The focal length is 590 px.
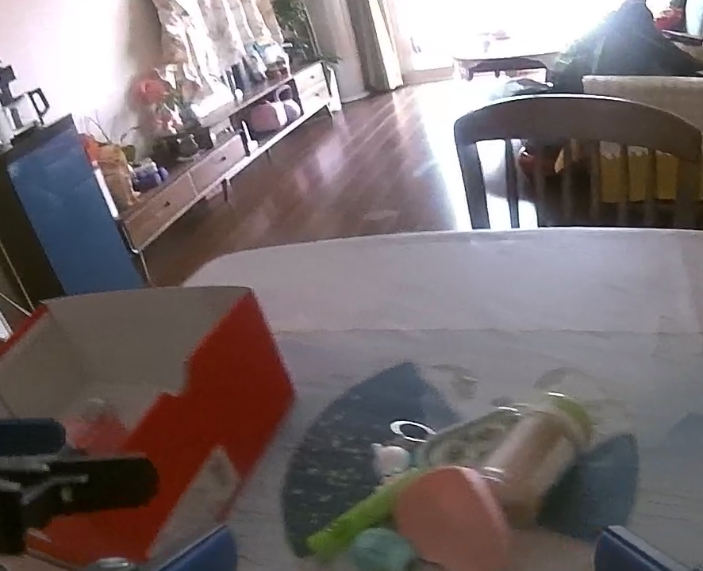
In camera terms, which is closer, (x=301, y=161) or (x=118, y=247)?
(x=118, y=247)

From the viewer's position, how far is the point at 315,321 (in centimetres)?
57.5

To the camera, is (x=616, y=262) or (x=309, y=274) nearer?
(x=616, y=262)

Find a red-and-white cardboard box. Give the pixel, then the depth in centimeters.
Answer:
[223,369], 39.9 centimeters

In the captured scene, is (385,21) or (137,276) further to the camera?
(385,21)

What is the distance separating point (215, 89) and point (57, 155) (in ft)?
5.086

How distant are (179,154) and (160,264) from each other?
2.169 ft

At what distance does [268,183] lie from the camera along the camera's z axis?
11.588 ft

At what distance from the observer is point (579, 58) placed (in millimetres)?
2008

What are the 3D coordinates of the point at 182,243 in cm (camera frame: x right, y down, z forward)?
(-90.0, -24.7, 308.9)

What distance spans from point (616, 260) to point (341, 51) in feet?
14.987

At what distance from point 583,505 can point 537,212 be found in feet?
7.153

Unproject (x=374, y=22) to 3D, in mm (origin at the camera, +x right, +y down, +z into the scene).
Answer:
(138, -2189, 4562)

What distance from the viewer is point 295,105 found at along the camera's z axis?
4046mm

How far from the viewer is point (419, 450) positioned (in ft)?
1.236

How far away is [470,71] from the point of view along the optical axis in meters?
3.185

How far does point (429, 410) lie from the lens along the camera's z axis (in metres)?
0.427

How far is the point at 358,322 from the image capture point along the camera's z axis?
1.821 feet
